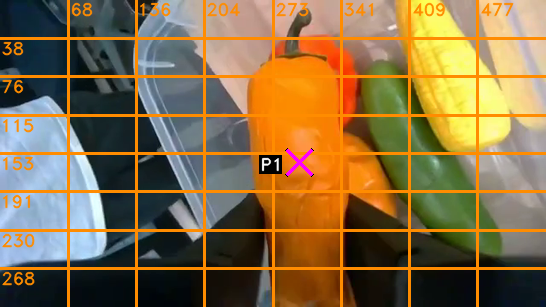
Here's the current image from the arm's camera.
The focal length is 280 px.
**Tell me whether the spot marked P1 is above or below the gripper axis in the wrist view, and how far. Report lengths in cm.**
2.5 centimetres up.

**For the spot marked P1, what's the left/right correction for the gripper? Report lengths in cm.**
0.4 centimetres left.

